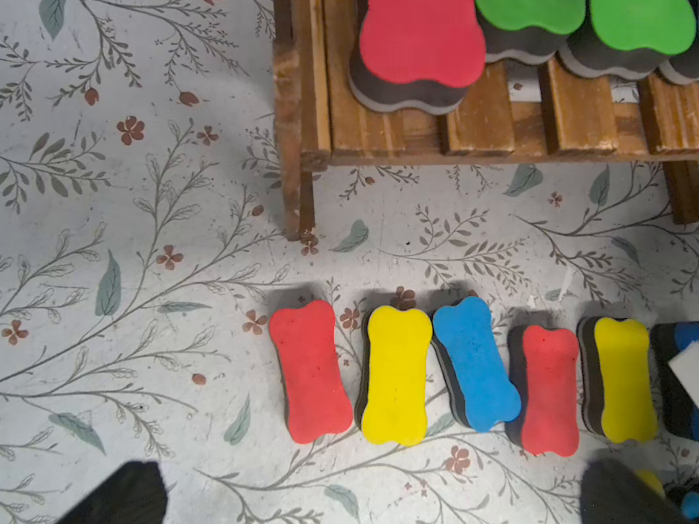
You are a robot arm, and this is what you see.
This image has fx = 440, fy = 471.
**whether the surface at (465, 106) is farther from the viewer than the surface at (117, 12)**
no

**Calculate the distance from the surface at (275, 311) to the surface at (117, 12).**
about 8.3 inches

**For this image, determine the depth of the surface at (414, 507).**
about 10.7 inches

